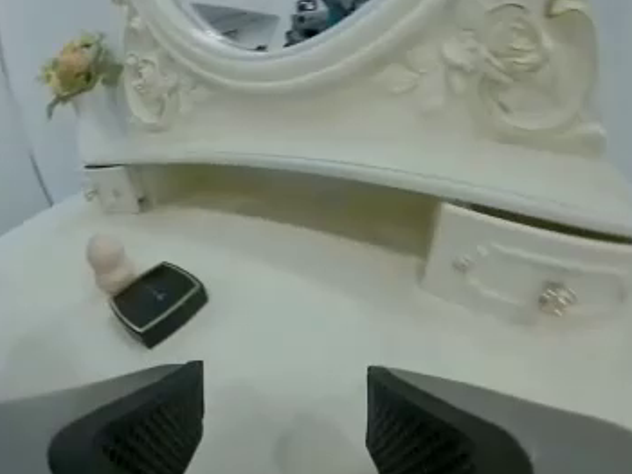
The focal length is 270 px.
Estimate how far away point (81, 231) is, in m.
0.367
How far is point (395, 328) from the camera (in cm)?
17.6
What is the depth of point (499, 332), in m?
0.155
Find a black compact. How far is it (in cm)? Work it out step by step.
Position in the image: (161, 301)
Edges: (127, 327), (194, 275)
Span in pixels = √((194 - 127)² + (327 - 275)²) = 85 px
Physical span ≈ 6.6 cm
Depth = focal length · physical span / span in pixels = 270 · 6.6 / 85 = 21.0 cm
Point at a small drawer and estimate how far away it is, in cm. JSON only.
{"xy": [521, 273], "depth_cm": 14.0}
